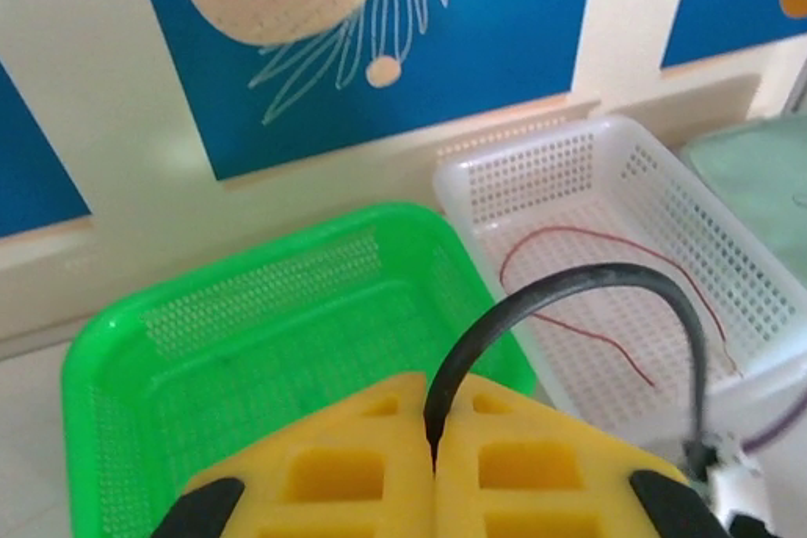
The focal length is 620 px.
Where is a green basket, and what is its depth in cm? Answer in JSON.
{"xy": [212, 359], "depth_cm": 62.9}
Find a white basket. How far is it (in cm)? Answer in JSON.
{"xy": [602, 176], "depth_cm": 76.6}
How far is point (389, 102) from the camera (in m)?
0.652
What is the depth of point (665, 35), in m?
0.726
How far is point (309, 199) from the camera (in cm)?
70.5
